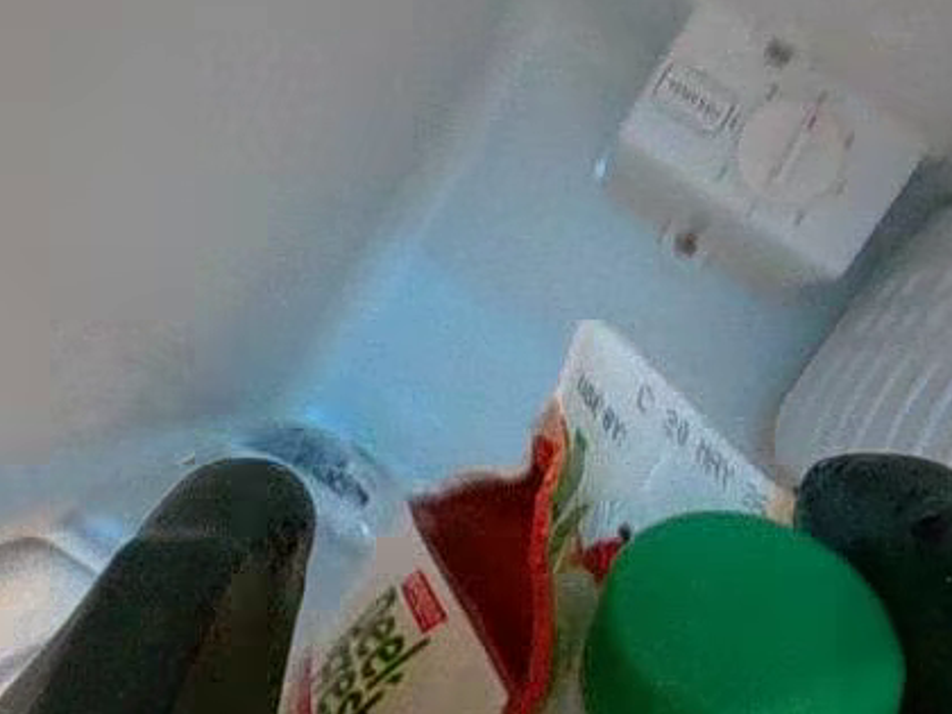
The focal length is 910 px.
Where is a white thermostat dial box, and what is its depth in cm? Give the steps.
Pixel: (753, 162)
Opposite edges: (646, 87), (867, 234)
Size in the image = √((867 - 646)² + (234 - 87)²) = 265 px
True size ≈ 7.7 cm
Depth = focal length · true size / size in the image = 910 · 7.7 / 265 = 26.4 cm
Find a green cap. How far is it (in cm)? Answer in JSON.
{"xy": [744, 660], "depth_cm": 7.2}
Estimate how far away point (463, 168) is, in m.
0.303
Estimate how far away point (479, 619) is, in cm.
8.4
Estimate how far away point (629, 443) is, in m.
0.096
